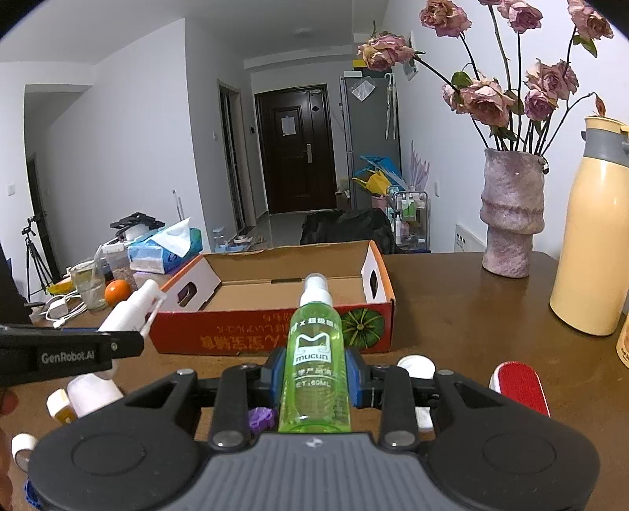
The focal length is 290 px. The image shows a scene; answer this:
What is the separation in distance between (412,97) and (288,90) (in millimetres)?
2835

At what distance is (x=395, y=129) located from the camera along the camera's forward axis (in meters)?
2.608

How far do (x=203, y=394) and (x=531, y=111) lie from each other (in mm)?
518

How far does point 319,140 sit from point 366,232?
337.8cm

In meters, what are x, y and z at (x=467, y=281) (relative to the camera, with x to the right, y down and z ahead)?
(0.278, -0.005, 0.488)

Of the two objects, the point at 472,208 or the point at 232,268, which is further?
the point at 472,208

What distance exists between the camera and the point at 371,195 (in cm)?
271.5

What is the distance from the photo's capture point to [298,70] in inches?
146.53

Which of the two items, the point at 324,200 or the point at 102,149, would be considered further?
the point at 324,200

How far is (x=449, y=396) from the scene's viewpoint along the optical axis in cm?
7.3

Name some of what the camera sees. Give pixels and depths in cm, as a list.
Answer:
- white container [92,393]: 24.1 cm
- green spray bottle [314,361]: 12.6 cm
- purple lid [261,418]: 24.0 cm
- red lint brush [518,386]: 21.9 cm
- box [235,337]: 34.4 cm

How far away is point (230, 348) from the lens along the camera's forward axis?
353 mm

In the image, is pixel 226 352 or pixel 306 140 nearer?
pixel 226 352

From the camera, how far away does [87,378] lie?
259 mm

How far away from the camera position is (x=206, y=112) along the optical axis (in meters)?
2.601

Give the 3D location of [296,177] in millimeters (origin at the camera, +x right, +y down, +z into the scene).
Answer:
(-316, -1729, 4553)

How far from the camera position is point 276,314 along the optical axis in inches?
12.74

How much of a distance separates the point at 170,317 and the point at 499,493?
1.221 ft
